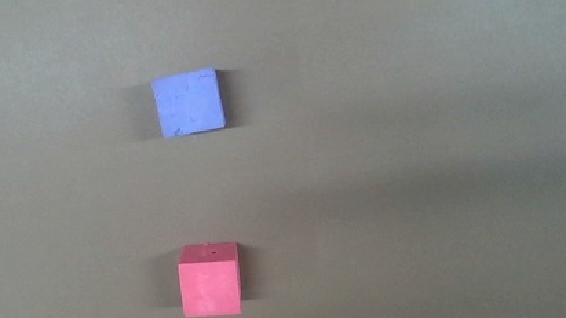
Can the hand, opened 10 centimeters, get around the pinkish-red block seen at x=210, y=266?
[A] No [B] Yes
[B] Yes

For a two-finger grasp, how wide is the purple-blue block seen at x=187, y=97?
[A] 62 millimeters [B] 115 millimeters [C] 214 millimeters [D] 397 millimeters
[A] 62 millimeters

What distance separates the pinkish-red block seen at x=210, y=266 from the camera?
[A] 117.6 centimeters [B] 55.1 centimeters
[B] 55.1 centimeters

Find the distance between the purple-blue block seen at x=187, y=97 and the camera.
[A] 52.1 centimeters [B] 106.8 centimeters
[A] 52.1 centimeters

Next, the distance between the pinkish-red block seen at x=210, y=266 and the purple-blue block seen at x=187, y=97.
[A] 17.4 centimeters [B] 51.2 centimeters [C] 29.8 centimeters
[A] 17.4 centimeters

